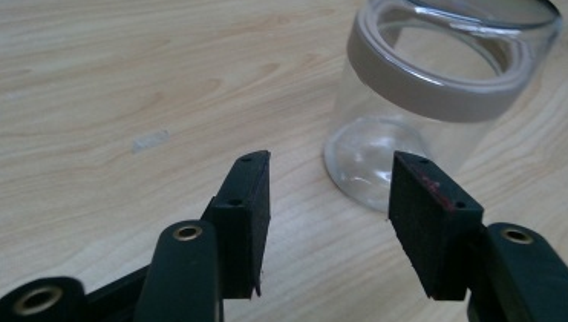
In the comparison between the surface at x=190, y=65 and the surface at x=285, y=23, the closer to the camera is the surface at x=190, y=65.
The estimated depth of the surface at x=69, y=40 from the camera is 265 mm.
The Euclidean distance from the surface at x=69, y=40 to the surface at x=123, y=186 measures 153 mm.
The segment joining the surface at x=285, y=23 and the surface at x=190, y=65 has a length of 102 mm.
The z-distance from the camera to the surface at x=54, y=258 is 163 mm.
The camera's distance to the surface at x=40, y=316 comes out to 53 mm.
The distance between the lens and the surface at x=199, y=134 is 217 mm.
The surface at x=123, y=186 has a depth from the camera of 189 mm.
